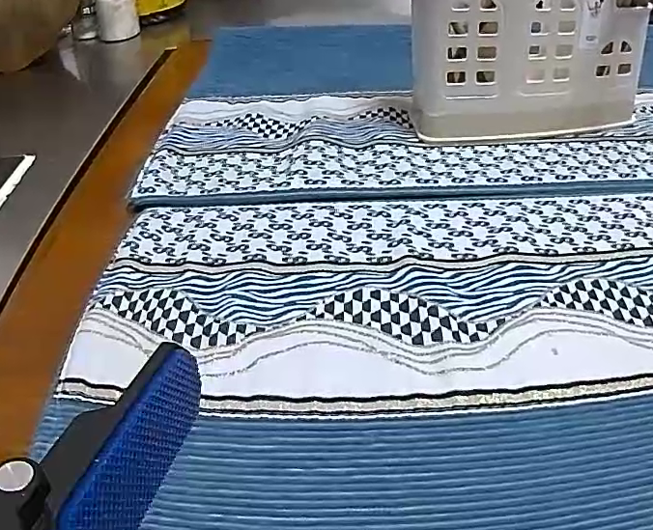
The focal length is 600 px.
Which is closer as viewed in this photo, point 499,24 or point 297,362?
point 297,362

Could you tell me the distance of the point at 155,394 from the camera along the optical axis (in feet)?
0.338

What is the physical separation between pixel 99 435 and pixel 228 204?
326 mm

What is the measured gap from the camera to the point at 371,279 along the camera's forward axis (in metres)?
0.336

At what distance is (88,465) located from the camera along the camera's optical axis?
3.22 inches

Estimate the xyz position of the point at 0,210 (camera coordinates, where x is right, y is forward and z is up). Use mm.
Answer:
(-281, 454, 35)

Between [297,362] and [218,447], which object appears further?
[297,362]

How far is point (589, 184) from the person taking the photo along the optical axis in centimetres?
38.7

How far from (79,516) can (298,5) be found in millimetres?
904

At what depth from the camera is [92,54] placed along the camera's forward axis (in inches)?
29.52

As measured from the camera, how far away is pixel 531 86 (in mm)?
419

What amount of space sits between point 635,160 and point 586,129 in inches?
2.20

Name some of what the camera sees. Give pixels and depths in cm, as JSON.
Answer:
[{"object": "white plastic utensil holder", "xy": [529, 46], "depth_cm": 39.7}]

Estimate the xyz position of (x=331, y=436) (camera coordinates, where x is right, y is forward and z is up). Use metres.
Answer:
(0.000, 0.259, -0.077)

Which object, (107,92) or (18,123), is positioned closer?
(18,123)

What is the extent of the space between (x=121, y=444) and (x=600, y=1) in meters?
0.431

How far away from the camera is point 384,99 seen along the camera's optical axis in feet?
1.687

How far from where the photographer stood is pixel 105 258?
0.372m
